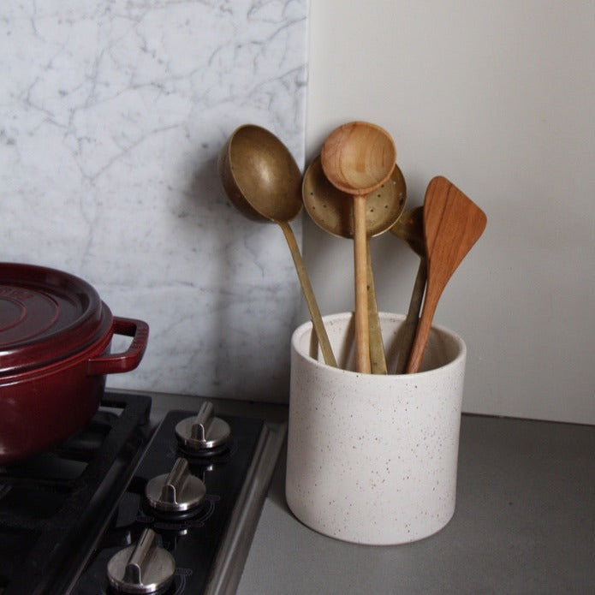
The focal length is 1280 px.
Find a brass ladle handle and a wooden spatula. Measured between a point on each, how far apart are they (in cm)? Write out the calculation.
Brass ladle handle: pixel (309, 294), depth ≈ 113.0 cm
Wooden spatula: pixel (443, 248), depth ≈ 112.8 cm
Difference in the image plane ≈ 12.5 cm
Depth difference = 113.0 - 112.8 = 0.2 cm
Distance = √(difference in the image plane² + depth difference²) = √(12.5² + 0.2²) = 12.5 cm
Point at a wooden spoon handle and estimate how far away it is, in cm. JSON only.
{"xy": [360, 286], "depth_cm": 109.7}
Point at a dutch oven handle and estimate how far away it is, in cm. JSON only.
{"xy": [127, 354], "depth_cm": 107.2}
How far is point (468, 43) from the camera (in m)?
1.150
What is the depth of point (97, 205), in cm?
124.3
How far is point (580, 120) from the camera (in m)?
1.159
